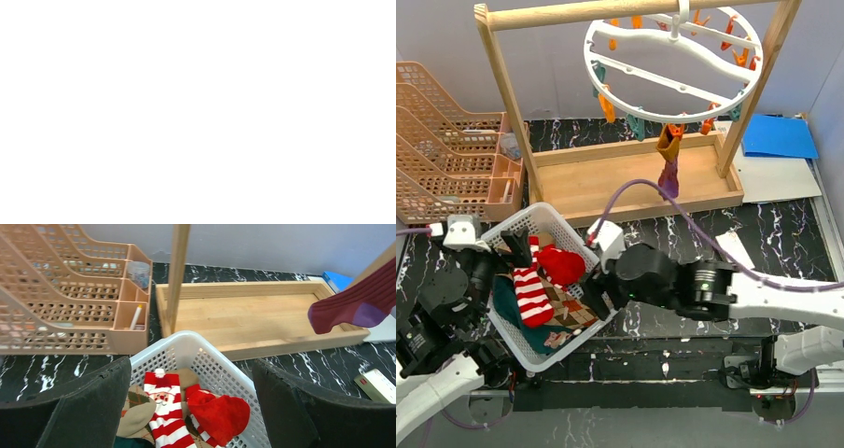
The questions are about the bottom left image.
How far does the pen seen at 135,315 sit to either side of the jaws?
1. right by 12.7 cm 2. left by 12.7 cm

2

Looking at the image, is the small jar seen at 138,273 situated on the gripper's left or right?
1. right 2. left

2

The small jar seen at 138,273 is how far from the camera?
1. 51.7 cm 2. 83.1 cm

1

Is the pen seen at 135,315 still farther away than 20 cm along the line the tool tip is pointing?
1. Yes 2. No

1

